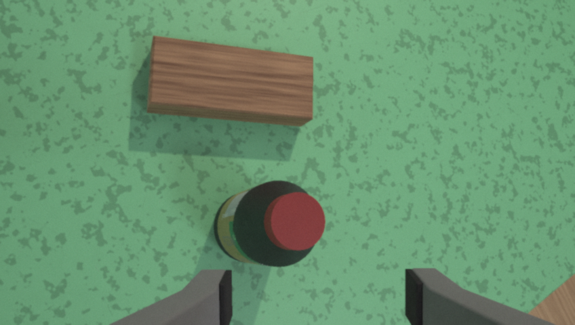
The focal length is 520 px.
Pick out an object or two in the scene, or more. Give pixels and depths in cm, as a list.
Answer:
- block [229,82]: 35.4 cm
- bottle [269,224]: 27.0 cm

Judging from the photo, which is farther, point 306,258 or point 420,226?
point 420,226

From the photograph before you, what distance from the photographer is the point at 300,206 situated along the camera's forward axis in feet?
0.896

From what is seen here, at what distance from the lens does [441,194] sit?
1.400 feet

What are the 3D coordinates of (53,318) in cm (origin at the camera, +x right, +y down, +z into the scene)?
(-14.6, 9.7, 32.5)

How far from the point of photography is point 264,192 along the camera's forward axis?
0.964 ft

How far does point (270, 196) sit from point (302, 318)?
0.129 meters

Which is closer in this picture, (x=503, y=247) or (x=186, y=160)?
(x=186, y=160)

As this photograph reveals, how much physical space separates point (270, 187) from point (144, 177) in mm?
105

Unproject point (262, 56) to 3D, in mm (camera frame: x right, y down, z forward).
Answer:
(-18, -74, 365)

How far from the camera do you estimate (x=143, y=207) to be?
352 mm

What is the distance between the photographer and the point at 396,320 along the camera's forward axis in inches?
15.67

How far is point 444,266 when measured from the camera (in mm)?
418

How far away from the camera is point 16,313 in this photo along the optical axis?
32.0 centimetres

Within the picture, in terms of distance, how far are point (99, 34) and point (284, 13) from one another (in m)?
0.138

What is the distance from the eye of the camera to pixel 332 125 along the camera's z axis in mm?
405

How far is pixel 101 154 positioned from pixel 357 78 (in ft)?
0.662

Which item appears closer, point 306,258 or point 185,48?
point 185,48
